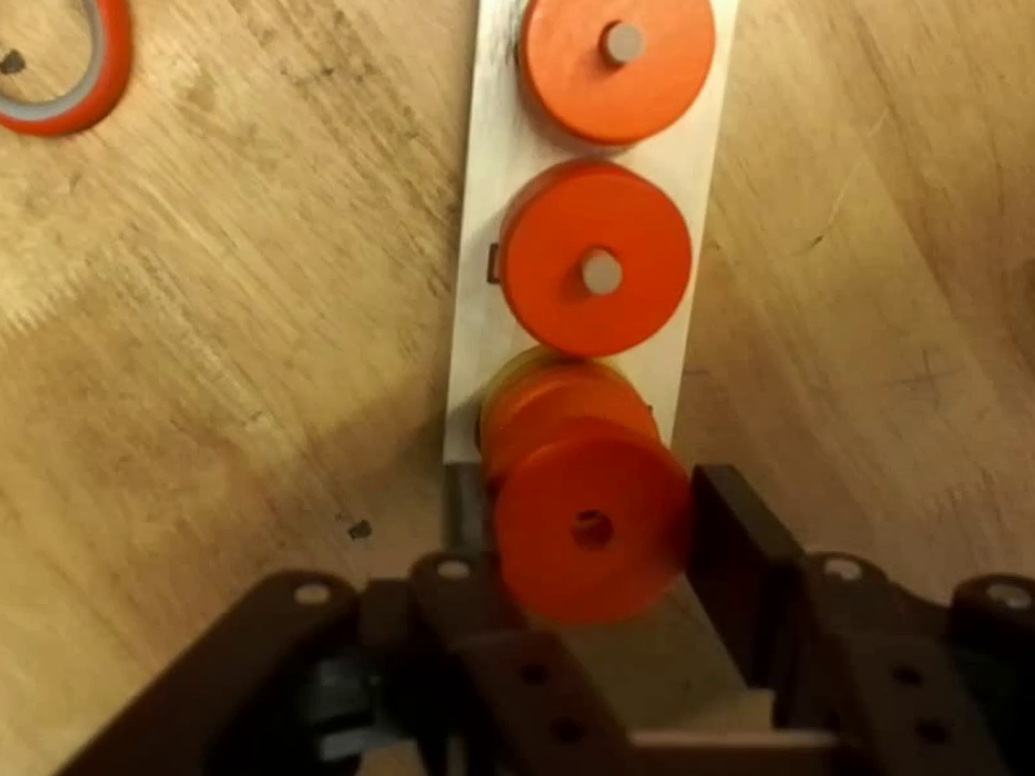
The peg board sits 20.5 centimeters from the camera.
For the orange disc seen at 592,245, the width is 3.8 centimeters.
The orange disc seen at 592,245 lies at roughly 18.5 centimeters from the camera.
